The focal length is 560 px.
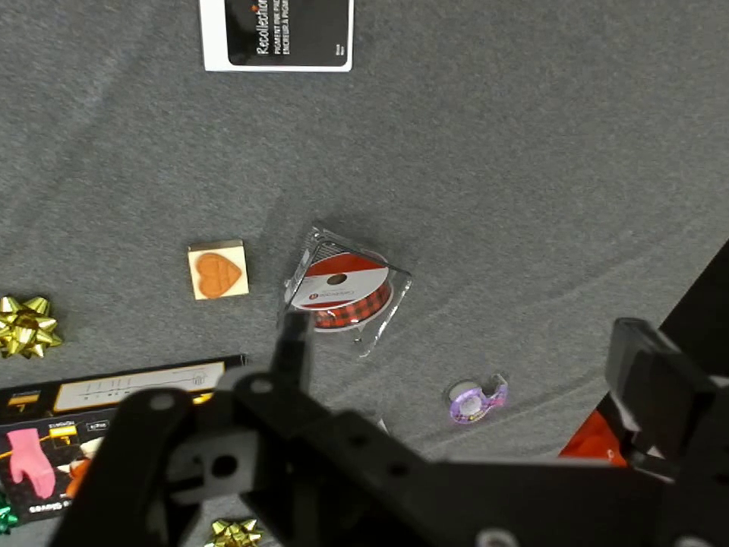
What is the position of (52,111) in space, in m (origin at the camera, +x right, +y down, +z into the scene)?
(-0.253, -0.131, 0.452)

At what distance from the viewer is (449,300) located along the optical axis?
64.1 centimetres

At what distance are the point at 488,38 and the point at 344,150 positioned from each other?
0.549 ft

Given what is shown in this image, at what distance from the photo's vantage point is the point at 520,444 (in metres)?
0.791

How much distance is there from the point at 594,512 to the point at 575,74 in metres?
0.551

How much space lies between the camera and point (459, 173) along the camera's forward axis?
0.570 meters

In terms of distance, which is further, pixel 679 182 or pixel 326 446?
pixel 679 182

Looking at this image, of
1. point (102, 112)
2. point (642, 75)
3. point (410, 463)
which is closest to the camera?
point (410, 463)

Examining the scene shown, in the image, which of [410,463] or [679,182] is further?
[679,182]

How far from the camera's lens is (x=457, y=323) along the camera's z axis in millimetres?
658

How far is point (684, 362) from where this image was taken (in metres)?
0.131

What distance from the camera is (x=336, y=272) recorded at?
20.93 inches

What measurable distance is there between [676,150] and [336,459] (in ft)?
2.186

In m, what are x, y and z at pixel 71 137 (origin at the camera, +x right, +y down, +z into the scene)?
(-0.244, -0.113, 0.463)

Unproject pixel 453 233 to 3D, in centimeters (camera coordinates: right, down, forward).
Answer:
(9.6, -4.3, 60.1)

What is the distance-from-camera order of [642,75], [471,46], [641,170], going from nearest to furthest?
[471,46]
[642,75]
[641,170]

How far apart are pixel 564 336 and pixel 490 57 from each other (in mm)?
369

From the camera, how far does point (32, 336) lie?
515 mm

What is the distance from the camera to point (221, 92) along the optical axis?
0.477m

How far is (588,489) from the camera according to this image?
9.0 cm

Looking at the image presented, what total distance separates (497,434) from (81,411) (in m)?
0.519

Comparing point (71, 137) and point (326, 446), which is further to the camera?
point (71, 137)

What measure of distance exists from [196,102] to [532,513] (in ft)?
1.522
